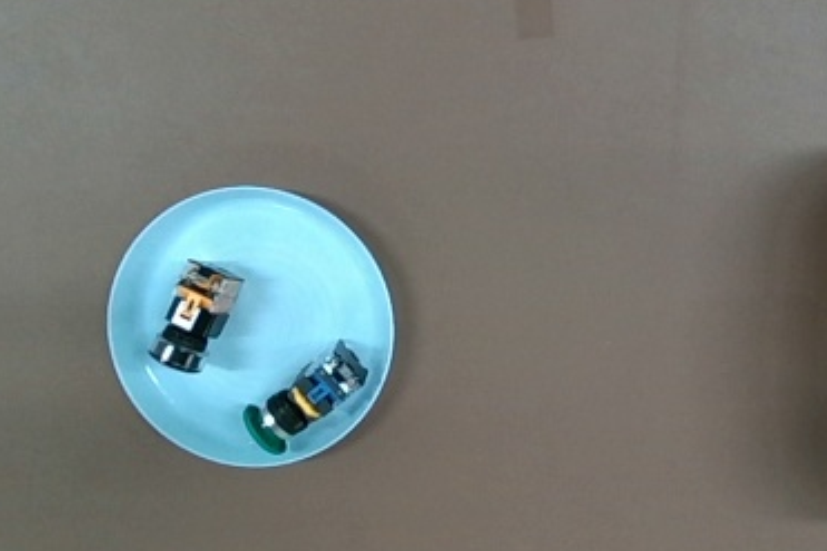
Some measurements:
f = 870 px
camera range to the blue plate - 57.3 centimeters
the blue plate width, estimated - 18.5 centimeters
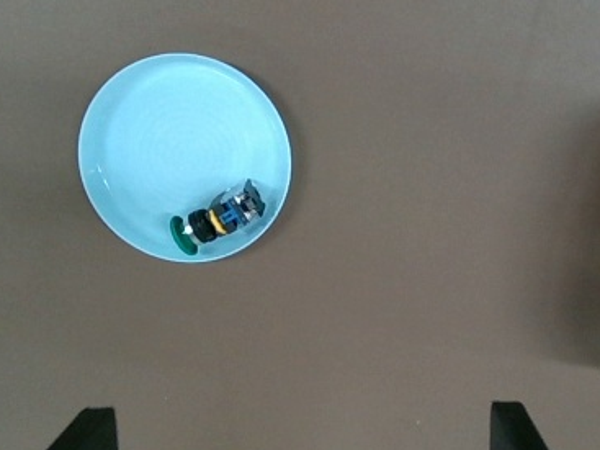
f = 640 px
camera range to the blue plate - 55.9 centimeters
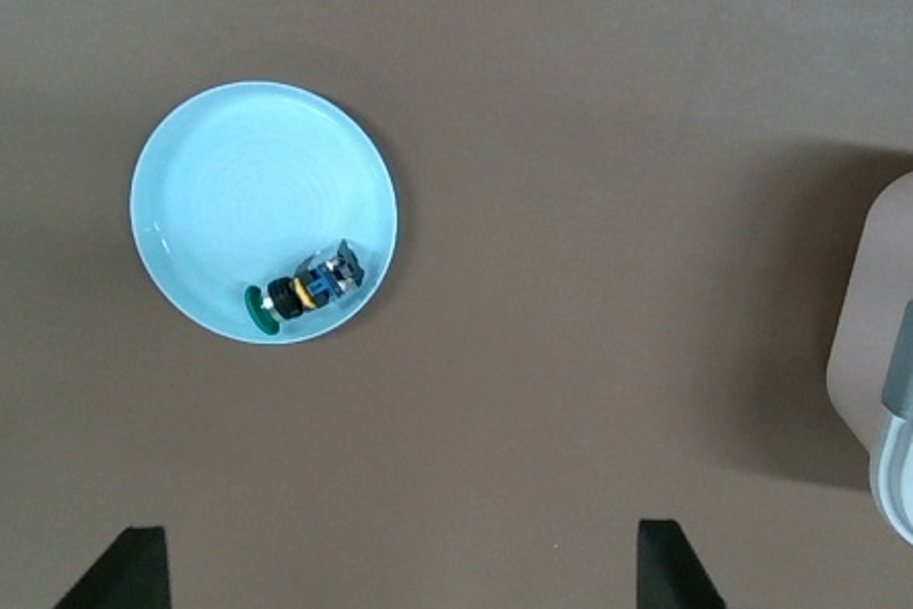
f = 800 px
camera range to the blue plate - 56.0 centimeters
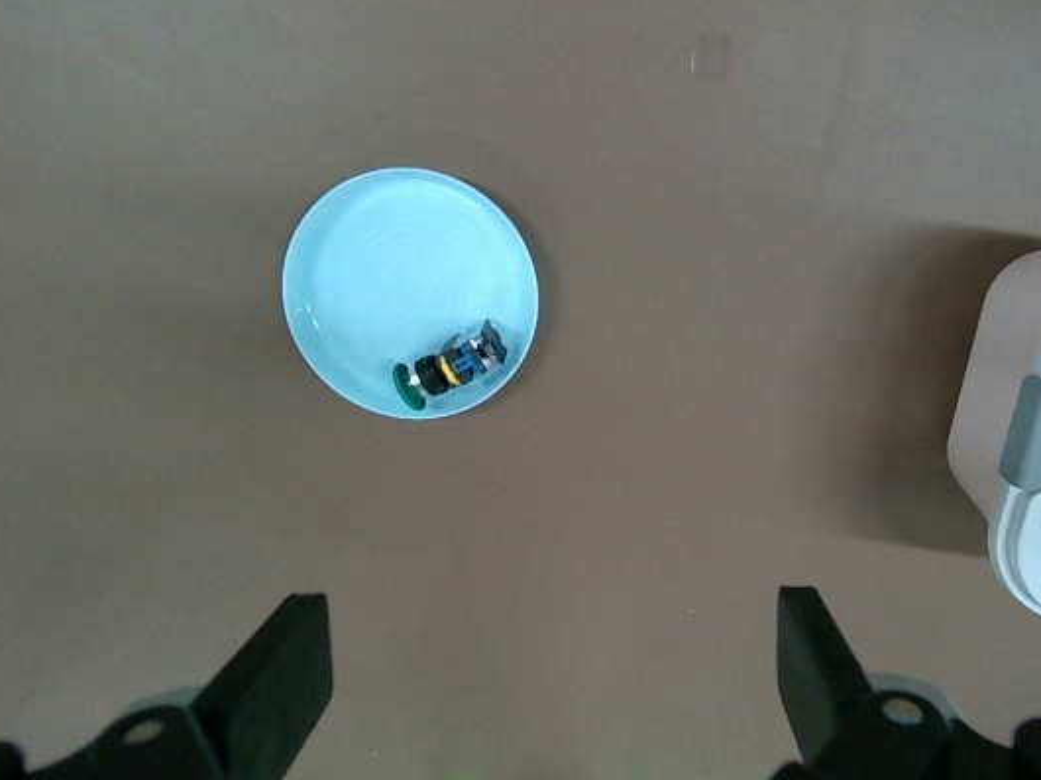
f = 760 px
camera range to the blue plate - 55.9 centimeters
